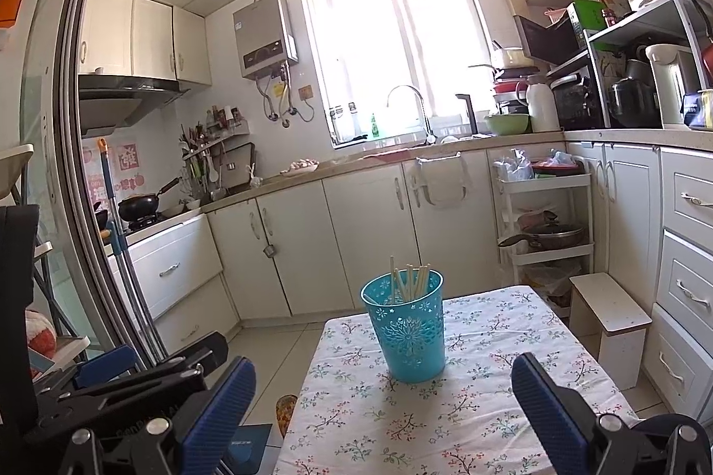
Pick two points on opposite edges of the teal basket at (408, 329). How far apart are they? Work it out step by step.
True span ≈ 10.5 cm
Opposite edges: (375, 330), (443, 325)
Apparent span = √((443 - 375)² + (330 - 325)²) = 68 px
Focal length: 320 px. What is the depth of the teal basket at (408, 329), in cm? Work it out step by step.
Depth = focal length · true span / apparent span = 320 · 10.5 / 68 = 49.4 cm
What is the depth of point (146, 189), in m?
1.61
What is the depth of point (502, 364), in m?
0.49
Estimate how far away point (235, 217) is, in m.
1.50
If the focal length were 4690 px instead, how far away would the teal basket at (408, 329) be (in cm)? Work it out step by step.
Depth = focal length · true span / apparent span = 4690 · 10.5 / 68 = 724.2 cm
